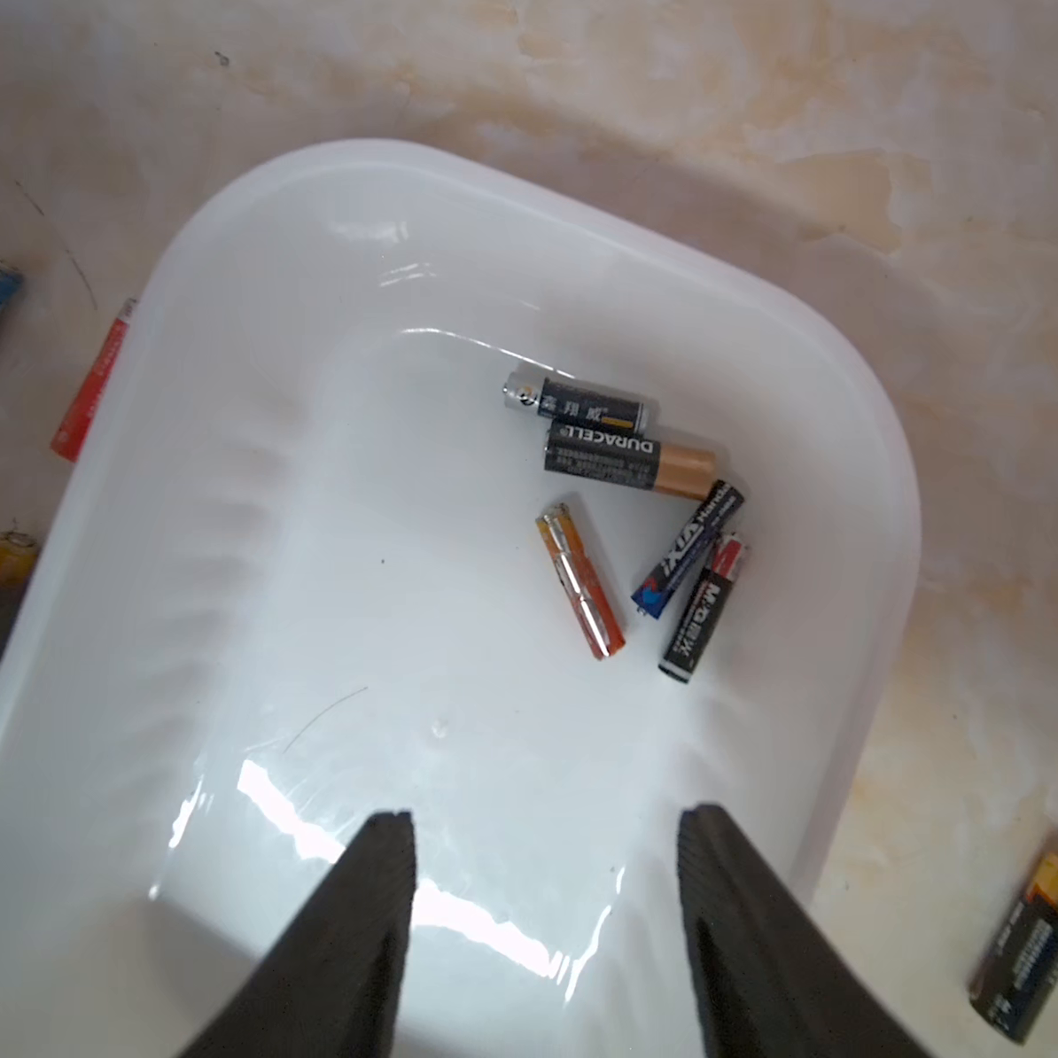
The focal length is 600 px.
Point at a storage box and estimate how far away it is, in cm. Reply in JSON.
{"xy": [123, 640], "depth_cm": 13.7}
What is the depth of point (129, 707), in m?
0.147
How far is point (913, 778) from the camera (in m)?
0.182
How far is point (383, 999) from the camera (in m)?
0.085
